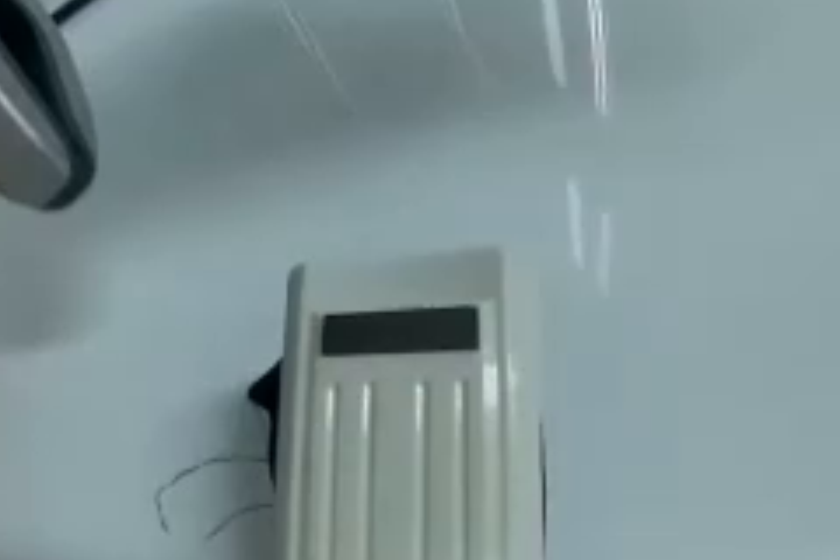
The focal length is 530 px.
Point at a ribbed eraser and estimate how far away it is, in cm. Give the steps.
Pixel: (404, 509)
Endpoints: (278, 530), (540, 530)
Size in the image = 540 - 278 = 262 px
Physical size ≈ 4.7 cm
Distance = focal length * physical size / size in the image = 530 * 4.7 / 262 = 9.5 cm
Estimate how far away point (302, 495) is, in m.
0.094
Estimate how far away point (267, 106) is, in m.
0.288
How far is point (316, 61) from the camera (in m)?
0.298
